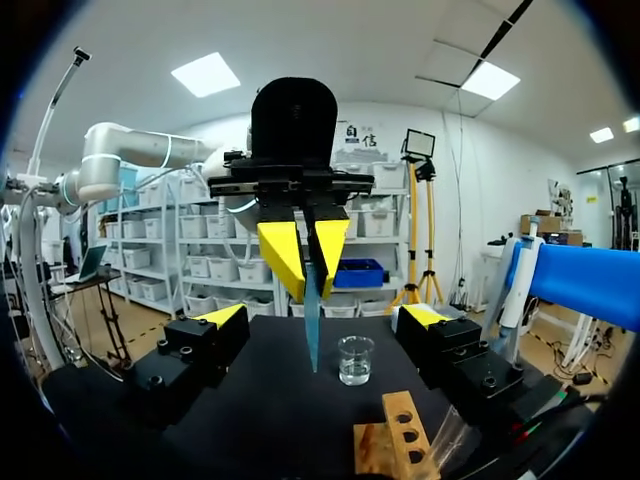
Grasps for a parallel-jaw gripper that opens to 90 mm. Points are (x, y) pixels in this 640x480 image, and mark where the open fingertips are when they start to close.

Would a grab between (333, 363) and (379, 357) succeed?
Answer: Yes

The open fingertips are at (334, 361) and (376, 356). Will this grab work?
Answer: Yes

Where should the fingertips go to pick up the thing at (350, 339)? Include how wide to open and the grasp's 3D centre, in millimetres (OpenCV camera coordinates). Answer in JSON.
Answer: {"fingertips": [[333, 358], [378, 358]], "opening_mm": 85, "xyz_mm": [58, 233, 340]}

